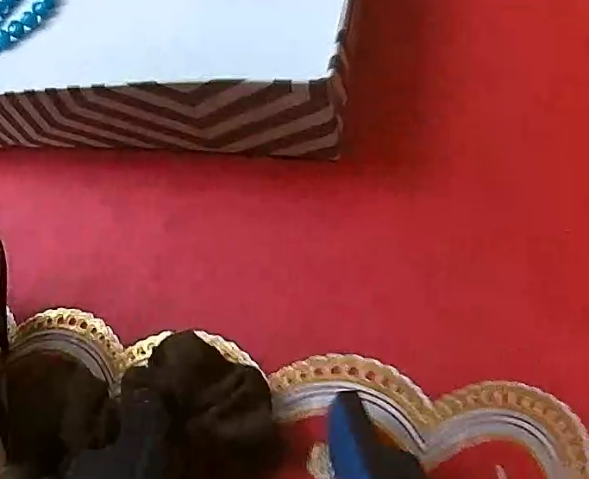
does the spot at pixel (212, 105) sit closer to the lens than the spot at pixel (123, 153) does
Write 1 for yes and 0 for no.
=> 1
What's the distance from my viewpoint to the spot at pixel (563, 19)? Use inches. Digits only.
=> 7.7
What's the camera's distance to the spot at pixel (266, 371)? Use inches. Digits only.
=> 5.6
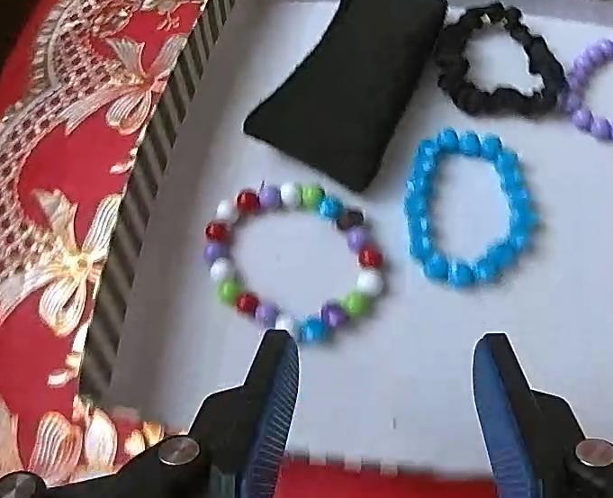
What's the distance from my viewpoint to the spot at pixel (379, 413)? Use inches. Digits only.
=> 7.5
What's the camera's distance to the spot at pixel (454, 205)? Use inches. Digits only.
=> 8.5
